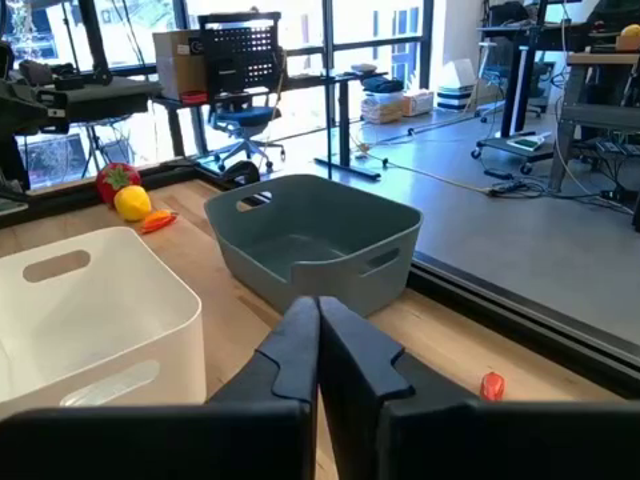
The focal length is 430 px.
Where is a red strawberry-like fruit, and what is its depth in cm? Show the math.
Location: (118, 175)
Edge pixels: (100, 195), (132, 166)
Apparent size = √((132 − 100)² + (195 − 166)²) = 43 px
True size ≈ 6.9 cm
Depth = focal length × true size ÷ apparent size = 430 × 6.9 ÷ 43 = 69.0 cm
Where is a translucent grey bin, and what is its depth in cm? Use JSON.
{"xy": [322, 242], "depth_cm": 50.0}
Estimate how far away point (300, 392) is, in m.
0.060
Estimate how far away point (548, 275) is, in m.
2.051
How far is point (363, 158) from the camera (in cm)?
400.0
